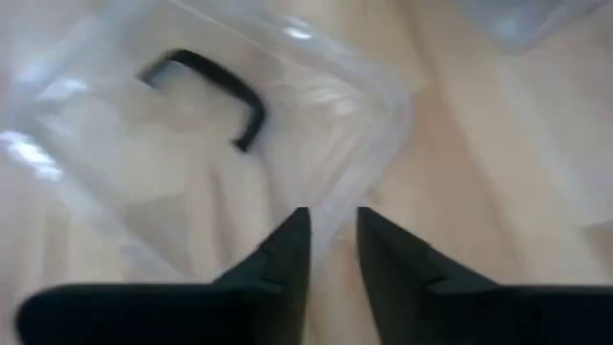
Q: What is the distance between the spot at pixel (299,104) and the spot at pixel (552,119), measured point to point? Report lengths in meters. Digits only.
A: 0.160
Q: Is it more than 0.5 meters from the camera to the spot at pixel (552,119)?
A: No
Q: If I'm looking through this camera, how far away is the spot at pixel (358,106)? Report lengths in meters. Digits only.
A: 0.208
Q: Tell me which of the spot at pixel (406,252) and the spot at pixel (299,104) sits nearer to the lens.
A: spot at pixel (406,252)
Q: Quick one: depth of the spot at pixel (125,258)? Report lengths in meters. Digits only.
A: 0.188
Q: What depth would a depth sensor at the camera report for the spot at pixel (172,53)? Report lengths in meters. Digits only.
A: 0.238
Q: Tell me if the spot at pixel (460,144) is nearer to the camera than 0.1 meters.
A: No
